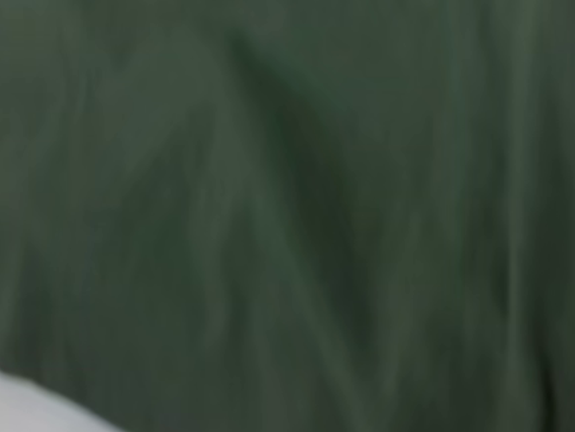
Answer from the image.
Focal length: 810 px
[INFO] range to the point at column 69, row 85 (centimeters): 40
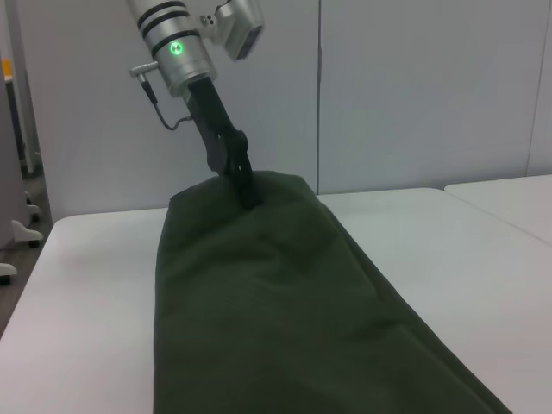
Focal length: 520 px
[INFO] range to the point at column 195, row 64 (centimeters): 53
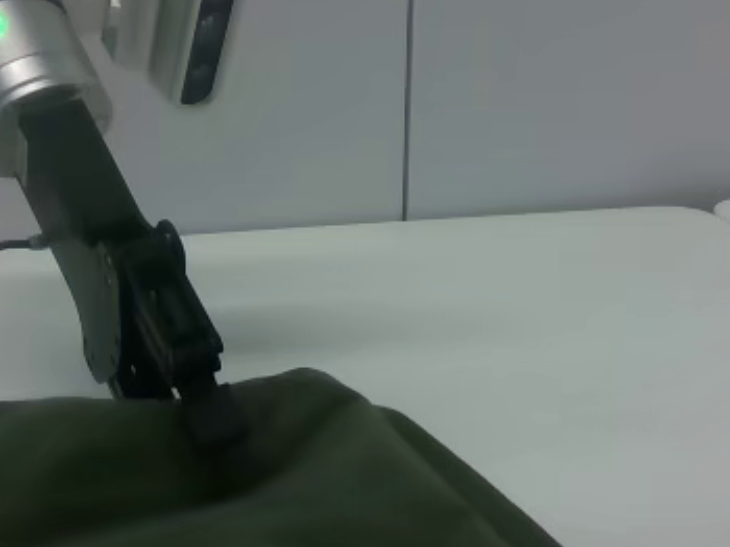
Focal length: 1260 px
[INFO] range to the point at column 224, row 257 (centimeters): 77
